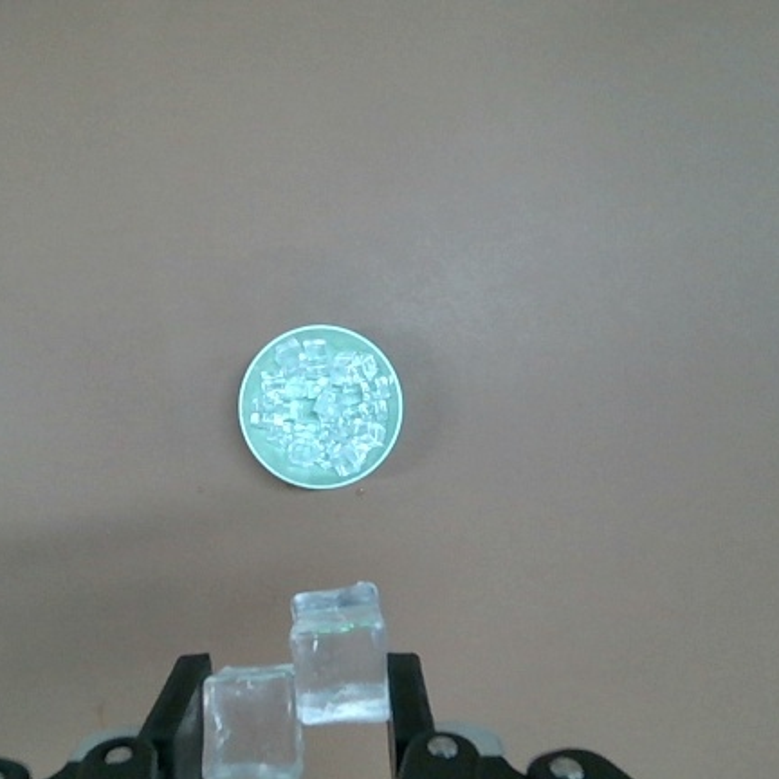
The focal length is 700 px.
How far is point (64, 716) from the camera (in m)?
0.647
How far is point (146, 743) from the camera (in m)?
0.118
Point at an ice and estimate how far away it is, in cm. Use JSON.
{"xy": [253, 734], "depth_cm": 15.6}
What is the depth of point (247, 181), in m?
0.611
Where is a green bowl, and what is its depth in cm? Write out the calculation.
Location: (341, 341)
Endpoints: (238, 407), (403, 407)
Apparent size = 403 - 238 = 165 px
Actual size ≈ 13.7 cm
Depth = focal length × actual size / apparent size = 700 × 13.7 / 165 = 58.1 cm
